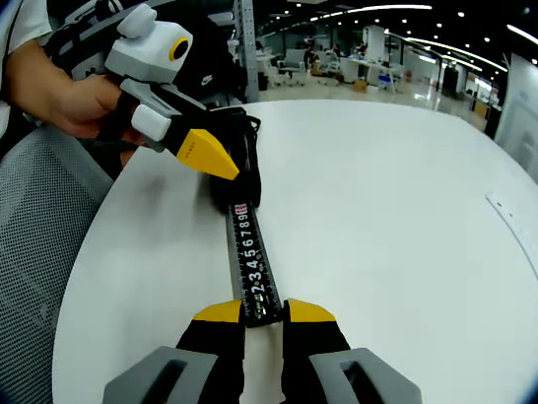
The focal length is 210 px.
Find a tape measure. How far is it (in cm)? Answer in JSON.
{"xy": [258, 291], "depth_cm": 11.5}
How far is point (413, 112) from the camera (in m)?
0.48
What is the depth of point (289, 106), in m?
0.49
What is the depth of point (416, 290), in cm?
12.1
